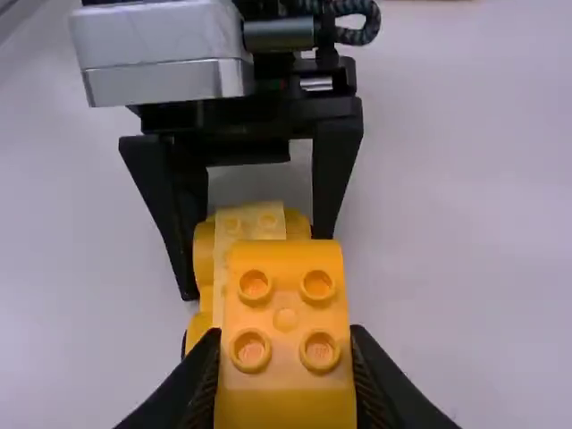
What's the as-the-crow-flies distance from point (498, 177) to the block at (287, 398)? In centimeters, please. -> 21.6 cm
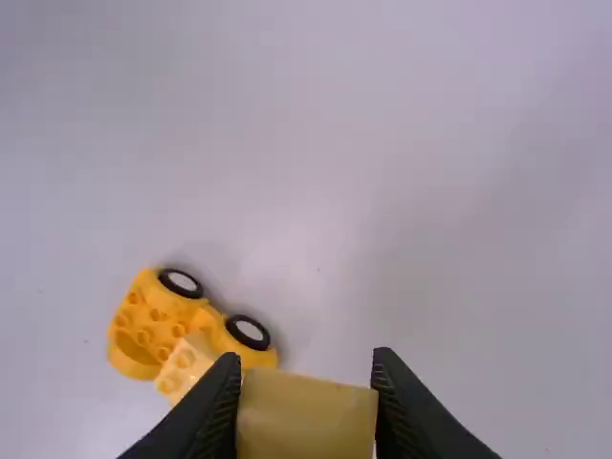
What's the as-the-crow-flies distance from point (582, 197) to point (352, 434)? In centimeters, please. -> 18.0 cm
